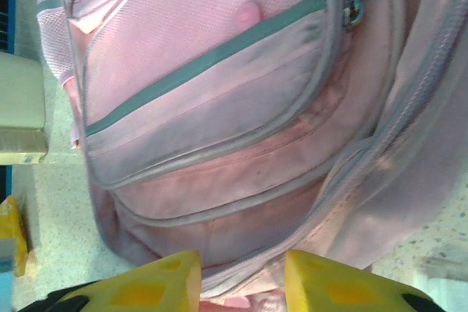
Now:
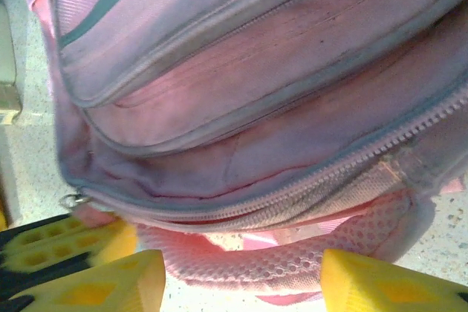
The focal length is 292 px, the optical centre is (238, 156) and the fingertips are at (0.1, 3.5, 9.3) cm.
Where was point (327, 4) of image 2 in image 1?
[266, 142]
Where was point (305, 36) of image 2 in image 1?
[250, 163]
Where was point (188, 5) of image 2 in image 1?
[169, 138]
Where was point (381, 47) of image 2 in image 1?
[291, 186]
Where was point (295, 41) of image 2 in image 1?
[243, 166]
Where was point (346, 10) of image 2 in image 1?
[276, 150]
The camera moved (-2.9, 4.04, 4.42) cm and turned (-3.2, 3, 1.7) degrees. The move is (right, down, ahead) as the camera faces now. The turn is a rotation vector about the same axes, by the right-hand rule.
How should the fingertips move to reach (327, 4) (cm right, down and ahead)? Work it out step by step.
In image 1: (266, 142)
Lens distortion: small
With the camera's turn undone = (266, 142) rotated by (3.2, -3, -1.7) degrees = (250, 125)
Shift in y = 125 - 4 = 121 px
Pixels from centre = 125 - 156 = -31 px
Depth = (focal length * move down - pixels from centre * move ahead) / shift = (292 * 4.04 - (-31) * 4.42) / 121 = (1179.68 - (-137.02)) / 121 = 1316.7 / 121 = 10.9 cm
Right of the camera = (x - centre x) * depth / focal length = (327 - 238) * 10.9 / 292 = 3.3 cm
Down from the camera = (y - centre y) * depth / focal length = (4 - 156) * 10.9 / 292 = -5.7 cm
From the fingertips = (right, down, depth) - fingertips = (3.3, -5.7, 10.9) - (0.1, 3.5, 9.3) = (3.2, -9.2, 1.6) cm
Between the fingers? no
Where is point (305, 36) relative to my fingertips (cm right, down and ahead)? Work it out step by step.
In image 1: (250, 163)
Lens distortion: small
With the camera's turn undone = (250, 163) rotated by (3.2, -3, -1.7) degrees = (235, 147)
Shift in y = 147 - 36 = 111 px
Pixels from centre = 147 - 156 = -9 px
Depth = (focal length * move down - pixels from centre * move ahead) / shift = (292 * 4.04 - (-9) * 4.42) / 111 = (1179.68 - (-39.78)) / 111 = 1219.46 / 111 = 11.0 cm
Right of the camera = (x - centre x) * depth / focal length = (305 - 238) * 11.0 / 292 = 2.5 cm
Down from the camera = (y - centre y) * depth / focal length = (36 - 156) * 11.0 / 292 = -4.5 cm
From the fingertips = (right, down, depth) - fingertips = (2.5, -4.5, 11.0) - (0.1, 3.5, 9.3) = (2.4, -8.0, 1.7) cm
Between the fingers? no
